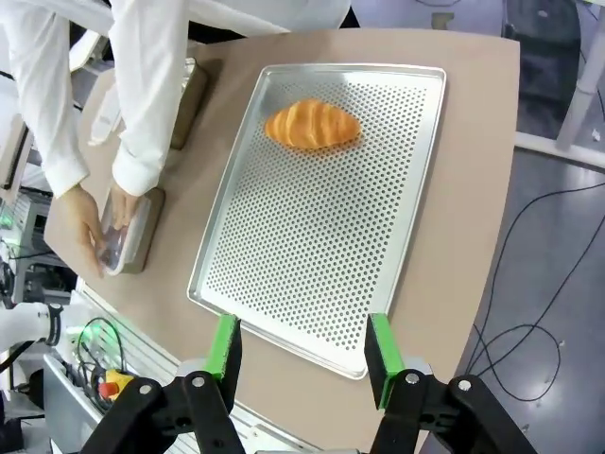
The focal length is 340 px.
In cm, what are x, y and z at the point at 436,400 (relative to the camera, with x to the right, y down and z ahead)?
(4.3, 5.4, 9.6)

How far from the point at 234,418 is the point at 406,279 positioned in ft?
1.544

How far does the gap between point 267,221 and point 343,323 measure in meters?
0.180

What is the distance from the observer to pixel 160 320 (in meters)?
0.559

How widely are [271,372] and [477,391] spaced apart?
0.389m

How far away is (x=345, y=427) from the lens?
1.243 ft

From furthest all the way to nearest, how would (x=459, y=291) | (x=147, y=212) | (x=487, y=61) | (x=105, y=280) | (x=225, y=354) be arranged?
(x=105, y=280), (x=147, y=212), (x=487, y=61), (x=459, y=291), (x=225, y=354)

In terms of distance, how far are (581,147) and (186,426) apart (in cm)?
147.3

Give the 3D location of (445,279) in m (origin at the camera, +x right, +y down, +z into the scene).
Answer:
(0.160, 0.052, 0.361)

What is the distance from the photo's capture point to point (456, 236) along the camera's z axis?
14.33 inches

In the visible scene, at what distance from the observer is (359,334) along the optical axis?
39.1 centimetres

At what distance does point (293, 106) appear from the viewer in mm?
444

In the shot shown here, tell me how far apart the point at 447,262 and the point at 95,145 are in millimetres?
900

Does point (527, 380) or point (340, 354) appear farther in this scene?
point (527, 380)

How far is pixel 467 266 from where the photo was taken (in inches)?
13.86

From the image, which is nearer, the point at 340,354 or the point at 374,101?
the point at 340,354

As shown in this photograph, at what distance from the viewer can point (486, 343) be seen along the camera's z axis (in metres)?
1.066

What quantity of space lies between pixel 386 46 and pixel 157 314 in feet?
1.918

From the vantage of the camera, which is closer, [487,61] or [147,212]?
[487,61]

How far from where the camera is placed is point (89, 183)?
2.577ft

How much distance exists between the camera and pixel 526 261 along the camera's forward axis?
1.042 meters

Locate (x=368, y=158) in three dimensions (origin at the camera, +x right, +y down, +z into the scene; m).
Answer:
(0.084, -0.097, 0.430)

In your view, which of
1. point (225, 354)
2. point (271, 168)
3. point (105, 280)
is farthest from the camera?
point (105, 280)
